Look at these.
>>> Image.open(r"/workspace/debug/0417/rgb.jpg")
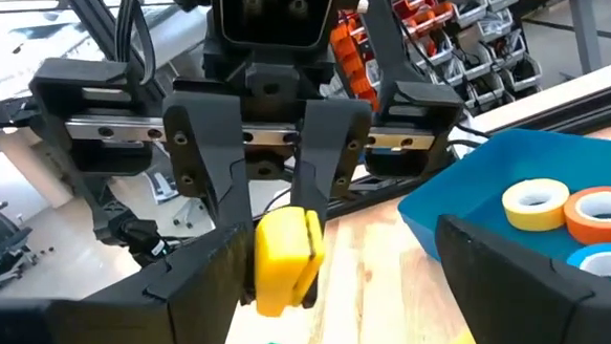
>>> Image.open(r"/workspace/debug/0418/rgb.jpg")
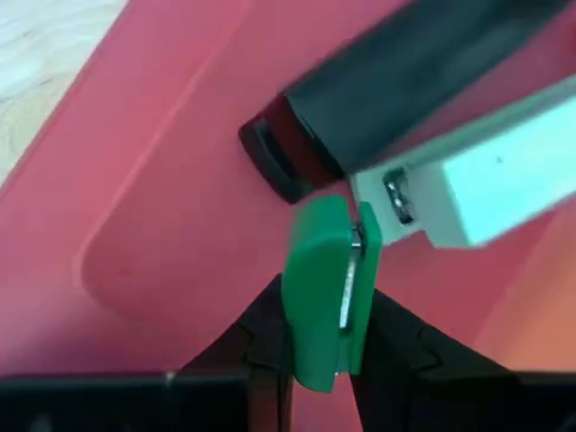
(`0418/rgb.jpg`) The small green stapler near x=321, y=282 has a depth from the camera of 3 inches.
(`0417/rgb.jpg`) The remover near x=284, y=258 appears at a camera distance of 4 inches.
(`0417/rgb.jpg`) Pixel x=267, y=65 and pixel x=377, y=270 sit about 13 inches from each other.
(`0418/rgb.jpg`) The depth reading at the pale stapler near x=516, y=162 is 5 inches.
